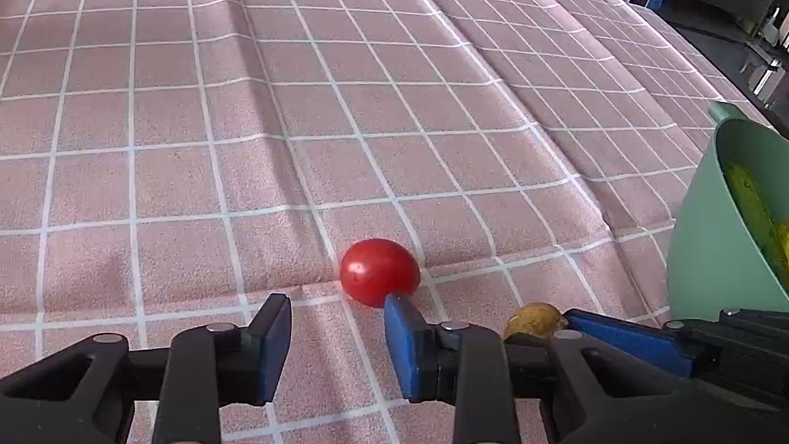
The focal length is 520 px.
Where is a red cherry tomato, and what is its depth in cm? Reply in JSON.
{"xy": [376, 268], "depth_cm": 18.4}
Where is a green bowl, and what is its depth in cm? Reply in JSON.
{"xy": [718, 270], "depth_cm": 16.9}
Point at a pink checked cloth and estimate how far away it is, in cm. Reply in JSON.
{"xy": [32, 155], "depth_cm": 20.9}
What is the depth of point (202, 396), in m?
0.074
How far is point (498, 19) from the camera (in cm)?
41.8
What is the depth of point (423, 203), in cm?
23.9
